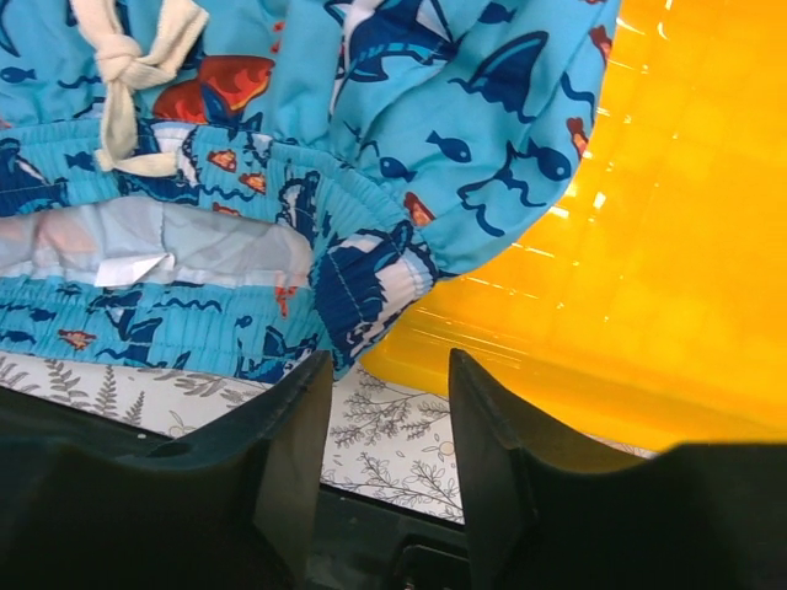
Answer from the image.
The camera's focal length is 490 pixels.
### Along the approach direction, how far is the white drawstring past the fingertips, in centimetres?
roughly 13.1 cm

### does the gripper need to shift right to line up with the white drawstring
no

